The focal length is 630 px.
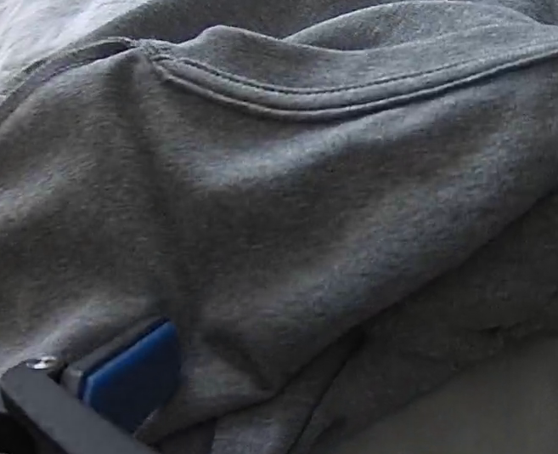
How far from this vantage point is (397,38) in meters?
0.139

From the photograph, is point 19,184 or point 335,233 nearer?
point 335,233

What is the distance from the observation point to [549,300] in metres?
0.134

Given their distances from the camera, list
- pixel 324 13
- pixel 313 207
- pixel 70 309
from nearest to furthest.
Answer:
pixel 313 207 → pixel 70 309 → pixel 324 13

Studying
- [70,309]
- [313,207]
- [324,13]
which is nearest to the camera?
[313,207]

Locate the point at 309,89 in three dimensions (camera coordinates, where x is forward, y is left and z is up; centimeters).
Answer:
(13.4, -0.6, 2.9)

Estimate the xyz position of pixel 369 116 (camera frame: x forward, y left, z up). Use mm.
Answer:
(127, -18, 22)

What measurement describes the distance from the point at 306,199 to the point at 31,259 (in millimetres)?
75

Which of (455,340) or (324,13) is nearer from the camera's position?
(455,340)

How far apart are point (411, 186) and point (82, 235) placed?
0.077 m

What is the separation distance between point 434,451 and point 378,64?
96 millimetres

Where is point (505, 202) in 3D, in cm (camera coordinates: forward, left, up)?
(12.2, -4.5, 0.5)

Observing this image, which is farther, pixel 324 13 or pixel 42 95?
pixel 324 13

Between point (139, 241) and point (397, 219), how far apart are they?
58mm

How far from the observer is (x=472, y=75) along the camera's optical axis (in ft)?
0.418

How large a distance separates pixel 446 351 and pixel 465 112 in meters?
0.056

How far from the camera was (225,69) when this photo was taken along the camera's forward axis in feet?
0.464

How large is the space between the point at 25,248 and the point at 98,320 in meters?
0.031

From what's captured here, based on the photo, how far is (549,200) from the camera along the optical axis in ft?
0.418

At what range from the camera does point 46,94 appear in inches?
6.21

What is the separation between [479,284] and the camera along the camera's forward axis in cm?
13.1

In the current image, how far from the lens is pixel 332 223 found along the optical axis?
0.126 metres

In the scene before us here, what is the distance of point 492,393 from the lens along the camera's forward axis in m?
0.151
